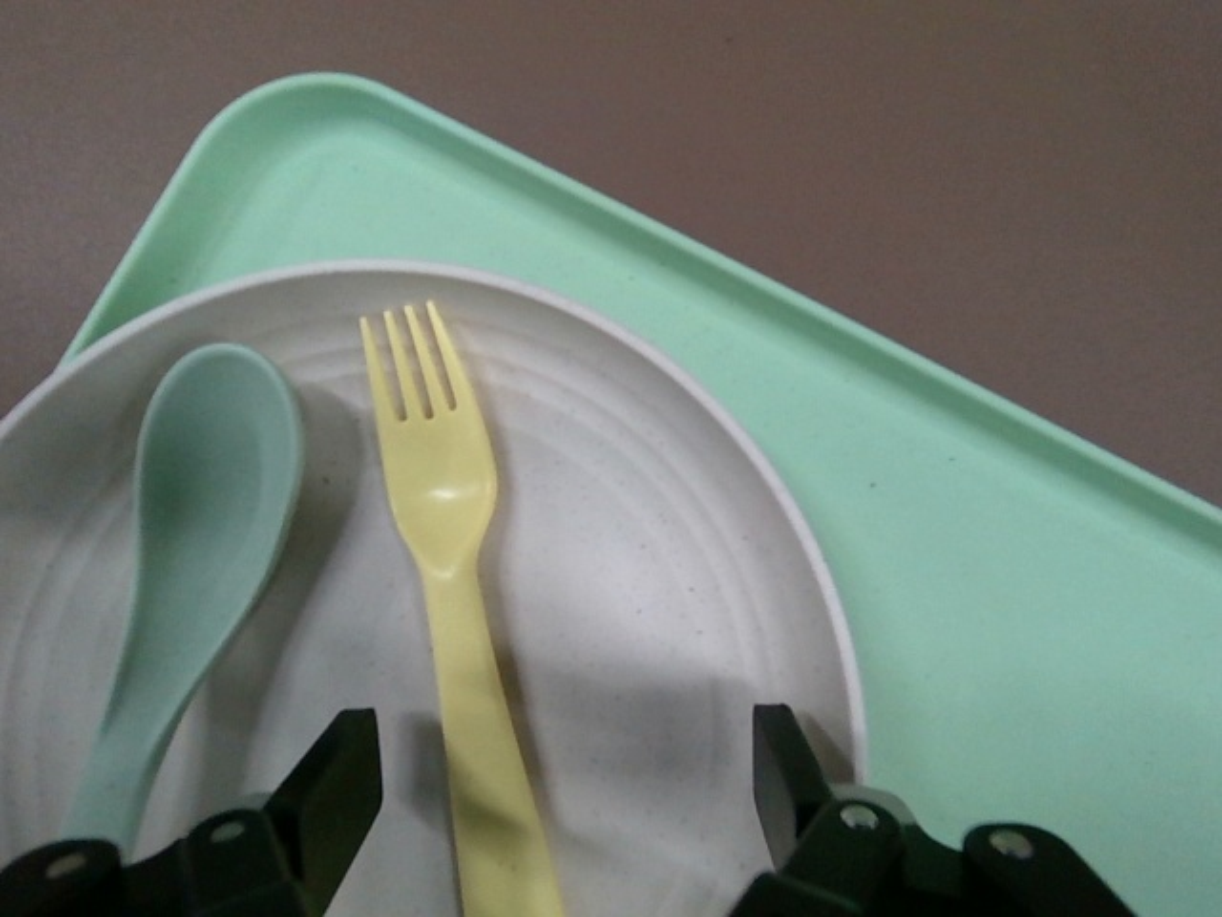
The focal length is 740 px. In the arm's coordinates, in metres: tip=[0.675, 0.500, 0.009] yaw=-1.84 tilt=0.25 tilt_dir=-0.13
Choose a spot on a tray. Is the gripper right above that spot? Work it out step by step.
Tray: at (1028, 581)
Where the gripper would land: (567, 730)
Offset right in the image ≈ 0.108 m
Offset up in the image ≈ 0.031 m
Image right, in the arm's axes = (cos(yaw), sin(yaw)) = (cos(-1.84), sin(-1.84)) = (-0.266, -0.964)
Image up, in the arm's axes = (-sin(yaw), cos(yaw)) = (0.964, -0.266)
Move = offset right * image right + offset up * image up = 0.108 * (-0.266, -0.964) + 0.031 * (0.964, -0.266) = (0.001, -0.112) m
New position = tip + move = (0.675, 0.500) + (0.001, -0.112) = (0.676, 0.388) m
Distance to move = sqrt(0.001^2 + (-0.112)^2) = 0.112 m
Lined up (within 0.02 m)? 0.112 >= 0.02, so no
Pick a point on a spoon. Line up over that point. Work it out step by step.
Spoon: at (218, 453)
Where the gripper would land: (567, 730)
Offset right in the image ≈ -0.069 m
Offset up in the image ≈ 0.060 m
Image right, in the arm's axes = (cos(yaw), sin(yaw)) = (cos(-1.84), sin(-1.84)) = (-0.266, -0.964)
Image up, in the arm's axes = (-sin(yaw), cos(yaw)) = (0.964, -0.266)
Move = offset right * image right + offset up * image up = -0.069 * (-0.266, -0.964) + 0.060 * (0.964, -0.266) = (0.076, 0.051) m
New position = tip + move = (0.675, 0.500) + (0.076, 0.051) = (0.751, 0.551) m
Distance to move = sqrt(0.076^2 + 0.051^2) = 0.092 m
Lined up already (within 0.02 m)? 0.092 >= 0.02, so no
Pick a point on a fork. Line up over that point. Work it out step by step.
Fork: at (440, 467)
Where the gripper would land: (567, 730)
Offset right in the image ≈ -0.026 m
Offset up in the image ≈ 0.057 m
Image right, in the arm's axes = (cos(yaw), sin(yaw)) = (cos(-1.84), sin(-1.84)) = (-0.266, -0.964)
Image up, in the arm's axes = (-sin(yaw), cos(yaw)) = (0.964, -0.266)
Move = offset right * image right + offset up * image up = -0.026 * (-0.266, -0.964) + 0.057 * (0.964, -0.266) = (0.062, 0.010) m
New position = tip + move = (0.675, 0.500) + (0.062, 0.010) = (0.737, 0.510) m
Distance to move = sqrt(0.062^2 + 0.010^2) = 0.063 m
Lined up already (within 0.02 m)? 0.063 >= 0.02, so no
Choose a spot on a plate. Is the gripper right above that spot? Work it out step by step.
Plate: at (659, 587)
Where the gripper would land: (567, 730)
Offset right in the image ≈ 0.021 m
Offset up in the image ≈ 0.031 m
Image right, in the arm's axes = (cos(yaw), sin(yaw)) = (cos(-1.84), sin(-1.84)) = (-0.266, -0.964)
Image up, in the arm's axes = (-sin(yaw), cos(yaw)) = (0.964, -0.266)
Move = offset right * image right + offset up * image up = 0.021 * (-0.266, -0.964) + 0.031 * (0.964, -0.266) = (0.024, -0.028) m
New position = tip + move = (0.675, 0.500) + (0.024, -0.028) = (0.699, 0.472) m
Distance to move = sqrt(0.024^2 + (-0.028)^2) = 0.037 m
Lined up (within 0.02 m)? 0.037 >= 0.02, so no
